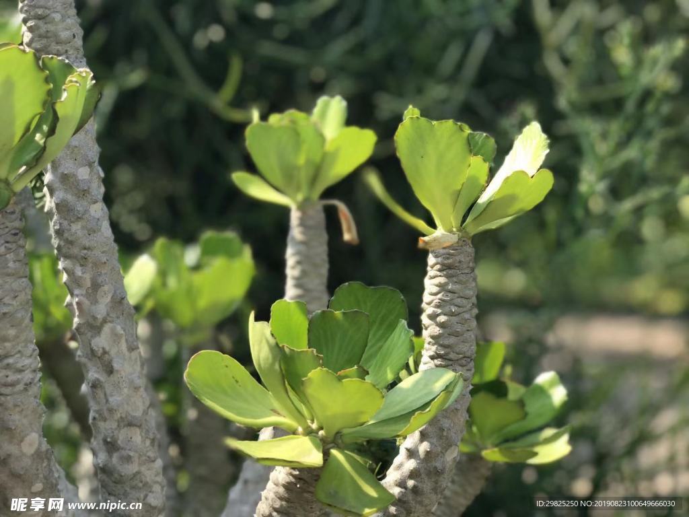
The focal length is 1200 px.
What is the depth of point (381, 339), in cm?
90.5
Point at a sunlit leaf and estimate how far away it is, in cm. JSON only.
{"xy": [232, 392], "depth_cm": 84.0}
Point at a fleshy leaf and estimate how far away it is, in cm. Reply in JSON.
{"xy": [434, 163], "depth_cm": 84.1}
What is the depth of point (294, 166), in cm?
102.3
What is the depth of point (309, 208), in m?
1.043
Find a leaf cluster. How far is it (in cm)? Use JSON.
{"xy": [303, 152], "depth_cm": 102.5}
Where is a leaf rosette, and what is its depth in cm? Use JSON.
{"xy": [465, 177], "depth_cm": 84.2}
